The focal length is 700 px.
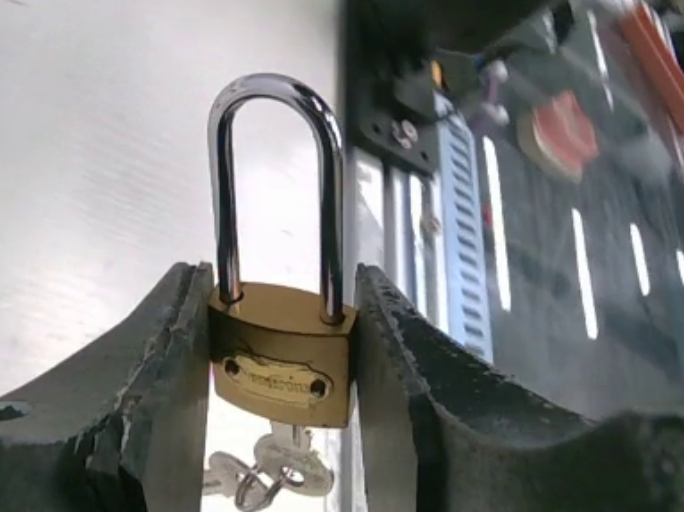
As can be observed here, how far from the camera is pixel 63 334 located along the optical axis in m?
0.23

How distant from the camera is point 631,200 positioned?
2.074 ft

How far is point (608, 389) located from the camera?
497mm

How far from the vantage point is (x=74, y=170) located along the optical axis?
25.3cm

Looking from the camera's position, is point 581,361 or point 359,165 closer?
point 359,165

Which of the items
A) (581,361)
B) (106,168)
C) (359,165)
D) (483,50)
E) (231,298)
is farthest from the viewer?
(581,361)

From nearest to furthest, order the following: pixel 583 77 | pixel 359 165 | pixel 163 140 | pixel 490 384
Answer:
pixel 490 384
pixel 163 140
pixel 359 165
pixel 583 77

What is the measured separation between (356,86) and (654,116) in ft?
1.62

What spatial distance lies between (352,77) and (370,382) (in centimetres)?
32.1

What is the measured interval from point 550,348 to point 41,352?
0.33 metres

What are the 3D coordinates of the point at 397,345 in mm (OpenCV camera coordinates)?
(8, 12, 100)

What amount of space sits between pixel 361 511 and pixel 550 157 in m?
0.51

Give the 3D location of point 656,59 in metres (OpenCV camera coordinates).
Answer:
(0.344, -0.217, 0.778)

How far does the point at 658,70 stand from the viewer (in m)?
0.78

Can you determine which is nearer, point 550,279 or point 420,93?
point 420,93

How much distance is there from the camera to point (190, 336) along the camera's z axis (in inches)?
3.97

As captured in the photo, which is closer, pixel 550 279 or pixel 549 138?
pixel 550 279

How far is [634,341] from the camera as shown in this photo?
1.801 ft

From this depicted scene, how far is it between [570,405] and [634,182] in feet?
0.93

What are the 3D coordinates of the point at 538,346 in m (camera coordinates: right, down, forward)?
(0.121, 0.055, 0.450)

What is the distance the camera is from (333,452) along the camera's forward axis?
0.30 meters

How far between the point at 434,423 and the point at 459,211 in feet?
1.20

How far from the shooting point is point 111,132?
26.8cm
